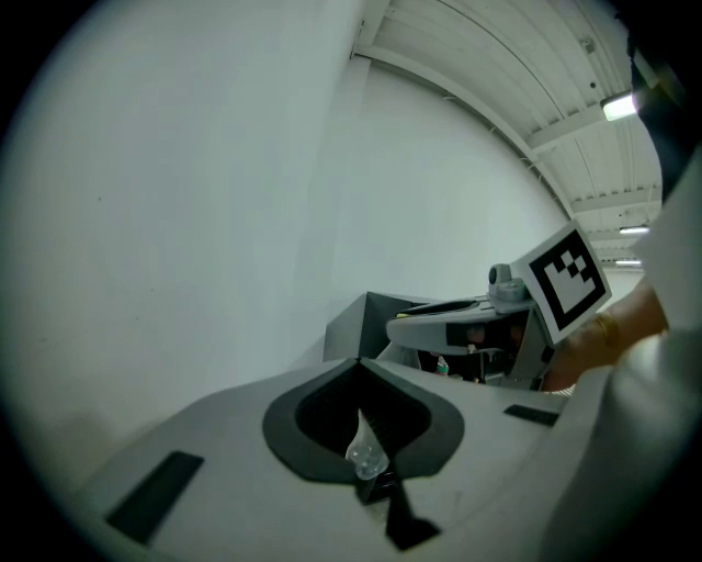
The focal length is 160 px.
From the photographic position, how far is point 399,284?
0.784 metres

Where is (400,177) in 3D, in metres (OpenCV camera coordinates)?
(0.252, -0.531, 0.780)

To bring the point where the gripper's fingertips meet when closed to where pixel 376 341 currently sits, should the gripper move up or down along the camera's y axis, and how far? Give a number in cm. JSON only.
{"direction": "down", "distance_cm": 18.4}

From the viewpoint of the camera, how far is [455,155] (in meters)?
0.887

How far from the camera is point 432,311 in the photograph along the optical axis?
0.177 m

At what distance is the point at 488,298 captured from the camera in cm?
13.9

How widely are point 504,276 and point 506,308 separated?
0.168 ft

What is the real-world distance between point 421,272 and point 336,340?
21.16 inches

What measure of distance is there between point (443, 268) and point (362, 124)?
925 millimetres

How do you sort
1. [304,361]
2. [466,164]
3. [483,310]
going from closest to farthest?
[483,310]
[304,361]
[466,164]

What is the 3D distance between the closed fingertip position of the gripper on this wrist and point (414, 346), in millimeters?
62

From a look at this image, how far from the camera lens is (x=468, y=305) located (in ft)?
0.503

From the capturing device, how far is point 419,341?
0.465 feet

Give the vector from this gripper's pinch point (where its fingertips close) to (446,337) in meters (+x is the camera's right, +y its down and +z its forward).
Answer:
(0.071, -0.002, 0.015)

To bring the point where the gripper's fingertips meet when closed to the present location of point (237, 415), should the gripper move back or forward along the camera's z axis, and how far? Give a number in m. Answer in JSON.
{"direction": "back", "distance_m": 0.070}

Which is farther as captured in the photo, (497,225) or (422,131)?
(497,225)

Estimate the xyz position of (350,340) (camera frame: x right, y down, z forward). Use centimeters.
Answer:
(-1.3, 29.1, 73.0)

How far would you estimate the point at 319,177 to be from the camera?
0.631 metres

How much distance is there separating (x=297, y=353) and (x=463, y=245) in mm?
1055

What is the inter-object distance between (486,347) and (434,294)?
2.637ft

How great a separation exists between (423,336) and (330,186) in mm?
690

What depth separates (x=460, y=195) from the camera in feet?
2.899

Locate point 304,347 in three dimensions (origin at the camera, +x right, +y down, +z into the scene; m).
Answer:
(-0.194, 0.278, 0.615)

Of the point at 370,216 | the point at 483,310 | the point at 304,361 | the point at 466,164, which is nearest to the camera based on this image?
the point at 483,310

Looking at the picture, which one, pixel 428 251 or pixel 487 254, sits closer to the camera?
pixel 428 251

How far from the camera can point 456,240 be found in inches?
34.31

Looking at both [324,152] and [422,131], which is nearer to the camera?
[324,152]
